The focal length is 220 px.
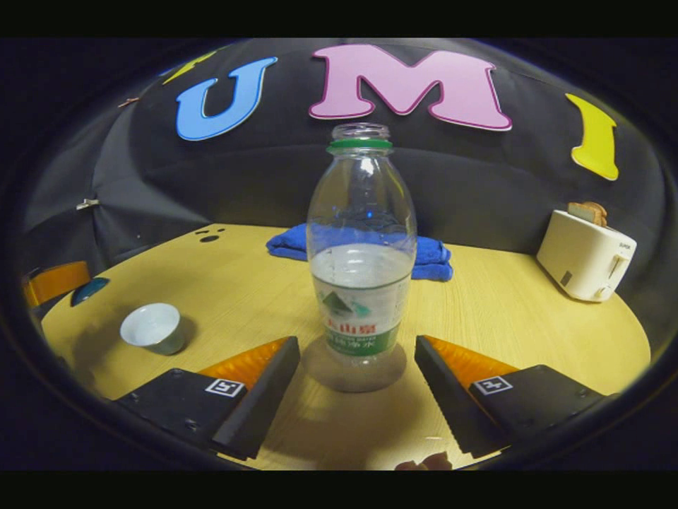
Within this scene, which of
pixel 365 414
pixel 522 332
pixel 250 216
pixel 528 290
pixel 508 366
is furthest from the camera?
pixel 250 216

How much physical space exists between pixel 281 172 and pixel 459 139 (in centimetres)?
37.7

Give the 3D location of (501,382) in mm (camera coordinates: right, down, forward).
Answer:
(71, 63, 54)

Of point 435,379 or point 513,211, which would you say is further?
point 513,211

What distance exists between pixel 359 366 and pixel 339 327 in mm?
68

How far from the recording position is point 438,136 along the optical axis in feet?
0.950

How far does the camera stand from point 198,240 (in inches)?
19.04

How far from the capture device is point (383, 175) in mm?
103

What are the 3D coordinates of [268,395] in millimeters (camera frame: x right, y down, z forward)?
(-36, 73, 74)

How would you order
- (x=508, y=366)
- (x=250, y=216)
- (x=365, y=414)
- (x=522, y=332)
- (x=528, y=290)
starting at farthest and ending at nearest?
(x=250, y=216), (x=528, y=290), (x=522, y=332), (x=365, y=414), (x=508, y=366)

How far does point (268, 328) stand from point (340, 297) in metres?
0.144

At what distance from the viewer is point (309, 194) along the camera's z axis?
0.467 m

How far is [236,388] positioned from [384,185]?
0.430 ft

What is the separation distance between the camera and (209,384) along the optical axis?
0.063 m

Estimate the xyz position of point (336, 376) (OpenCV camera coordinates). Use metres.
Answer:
(-0.004, 0.123, 0.162)

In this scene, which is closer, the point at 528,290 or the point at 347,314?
the point at 347,314

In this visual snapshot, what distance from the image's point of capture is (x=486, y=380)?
6.0 cm

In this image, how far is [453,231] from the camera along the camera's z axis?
43.9cm

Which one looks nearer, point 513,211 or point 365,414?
point 365,414

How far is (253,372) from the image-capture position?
0.088 m

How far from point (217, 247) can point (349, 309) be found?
17.38 inches

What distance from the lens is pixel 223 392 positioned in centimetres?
5.9

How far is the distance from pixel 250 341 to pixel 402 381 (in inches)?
6.38
